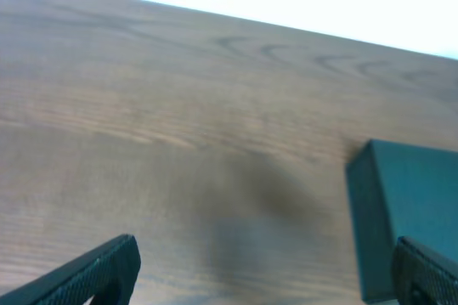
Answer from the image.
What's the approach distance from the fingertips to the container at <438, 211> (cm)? 17.2
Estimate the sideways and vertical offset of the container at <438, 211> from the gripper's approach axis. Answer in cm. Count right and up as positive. (19.4, -11.8)
